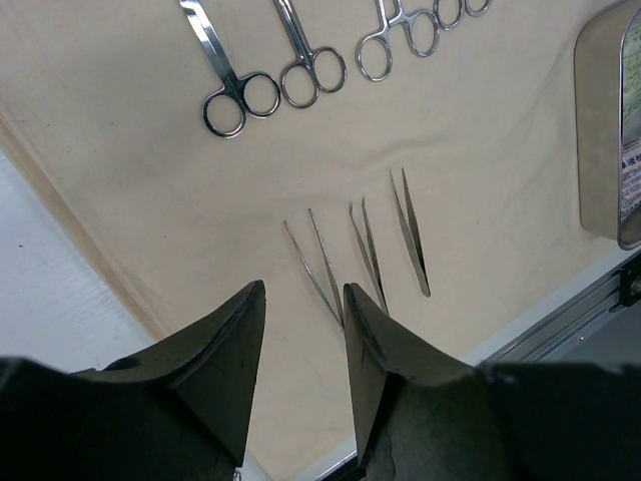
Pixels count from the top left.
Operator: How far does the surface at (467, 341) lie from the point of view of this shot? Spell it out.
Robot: forty-two centimetres
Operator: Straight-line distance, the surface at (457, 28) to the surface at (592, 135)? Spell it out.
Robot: nineteen centimetres
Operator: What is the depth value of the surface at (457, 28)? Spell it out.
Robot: twenty-nine centimetres
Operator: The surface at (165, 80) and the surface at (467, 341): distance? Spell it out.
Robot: thirty-seven centimetres
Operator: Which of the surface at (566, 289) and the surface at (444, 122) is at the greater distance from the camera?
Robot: the surface at (566, 289)
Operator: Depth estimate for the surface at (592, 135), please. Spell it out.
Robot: thirty-seven centimetres
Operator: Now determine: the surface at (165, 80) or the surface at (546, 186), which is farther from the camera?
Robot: the surface at (546, 186)
